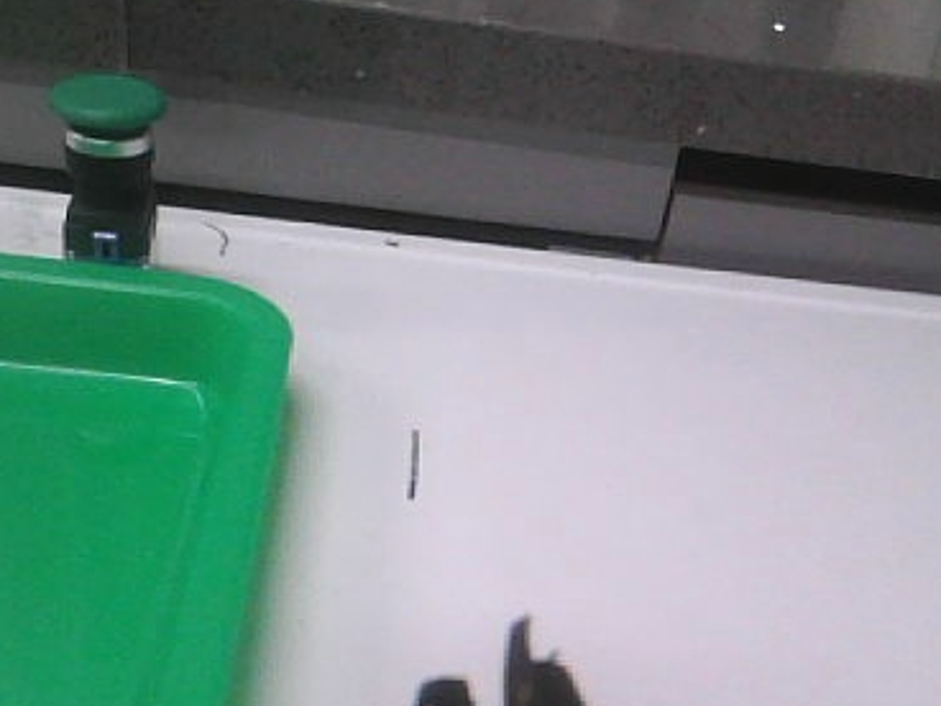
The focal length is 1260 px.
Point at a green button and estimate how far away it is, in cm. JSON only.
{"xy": [101, 103], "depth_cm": 41.5}
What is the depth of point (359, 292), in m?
0.491
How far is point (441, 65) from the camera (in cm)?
49.4
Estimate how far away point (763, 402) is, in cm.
46.4
